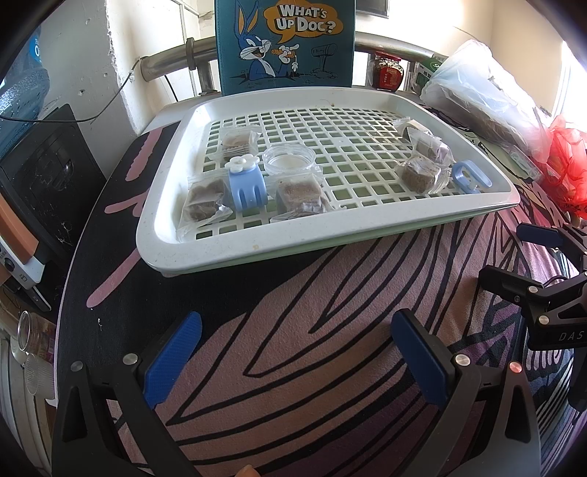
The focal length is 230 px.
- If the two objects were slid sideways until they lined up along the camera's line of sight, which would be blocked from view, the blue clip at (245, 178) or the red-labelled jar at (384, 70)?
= the red-labelled jar
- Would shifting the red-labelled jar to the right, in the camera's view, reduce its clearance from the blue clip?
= no
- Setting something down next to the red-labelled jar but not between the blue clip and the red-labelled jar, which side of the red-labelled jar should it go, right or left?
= right
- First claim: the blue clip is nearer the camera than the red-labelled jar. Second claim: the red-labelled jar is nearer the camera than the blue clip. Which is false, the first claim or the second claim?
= the second claim
